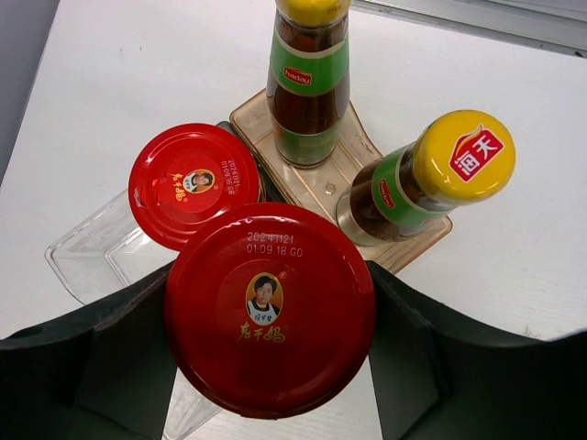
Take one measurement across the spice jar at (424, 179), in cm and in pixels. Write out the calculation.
Real size ≈ 3.3 cm
Endpoints: (407, 146), (443, 216)
Size in the image = √((443 - 407)² + (216 - 146)²) = 79 px
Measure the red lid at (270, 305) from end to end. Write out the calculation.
Real size ≈ 6.6 cm
Endpoints: (270, 203), (270, 418)
Size in the image = 418 - 203 = 215 px
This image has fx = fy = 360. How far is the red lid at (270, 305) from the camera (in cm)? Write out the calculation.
Depth = focal length × real size / size in the image = 360 × 6.6 / 215 = 11.1 cm
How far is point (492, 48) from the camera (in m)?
0.33
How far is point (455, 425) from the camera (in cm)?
6.8
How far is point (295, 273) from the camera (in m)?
0.11
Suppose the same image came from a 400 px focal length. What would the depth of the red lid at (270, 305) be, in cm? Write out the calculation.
Depth = focal length × real size / size in the image = 400 × 6.6 / 215 = 12.3 cm
